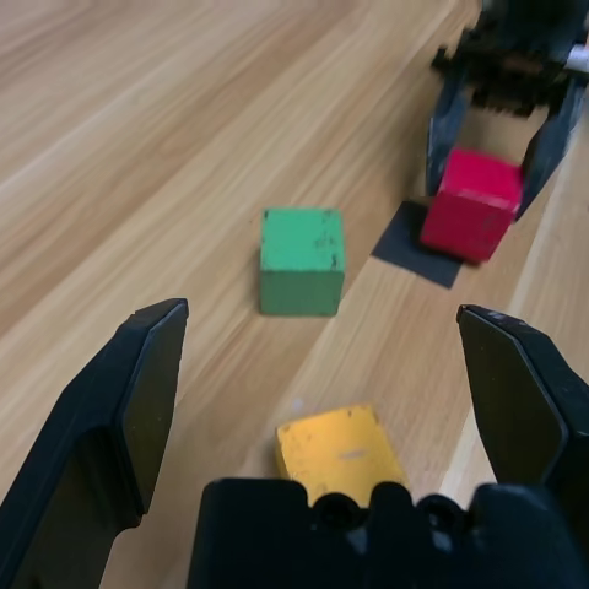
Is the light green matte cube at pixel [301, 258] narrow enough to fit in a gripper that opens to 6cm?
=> yes
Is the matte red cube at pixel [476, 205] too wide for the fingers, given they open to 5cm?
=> no
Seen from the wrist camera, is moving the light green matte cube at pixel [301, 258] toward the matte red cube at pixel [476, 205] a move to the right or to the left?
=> right
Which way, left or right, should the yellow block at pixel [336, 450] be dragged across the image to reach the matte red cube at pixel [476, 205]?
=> right
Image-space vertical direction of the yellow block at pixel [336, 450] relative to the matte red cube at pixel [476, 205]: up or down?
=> down
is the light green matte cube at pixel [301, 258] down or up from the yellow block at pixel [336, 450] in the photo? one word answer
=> up
